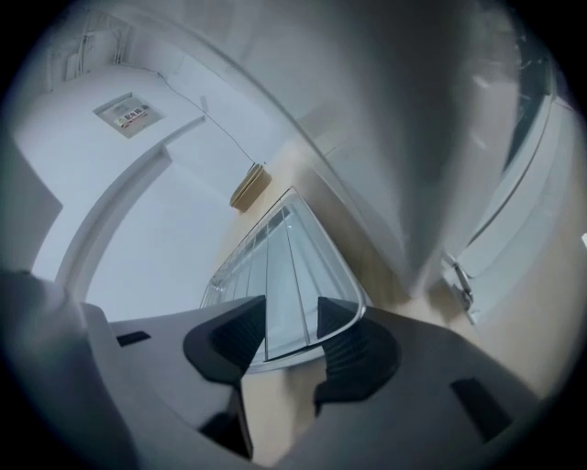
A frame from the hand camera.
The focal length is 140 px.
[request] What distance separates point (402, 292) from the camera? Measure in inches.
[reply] Approx. 3.2 inches
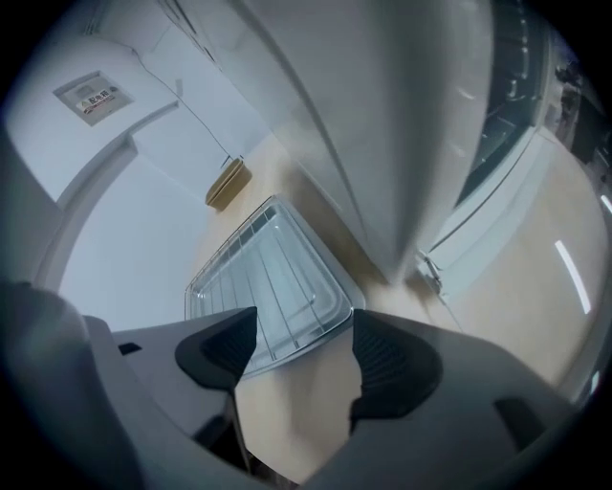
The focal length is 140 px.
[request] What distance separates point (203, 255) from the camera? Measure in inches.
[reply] Approx. 13.8 inches
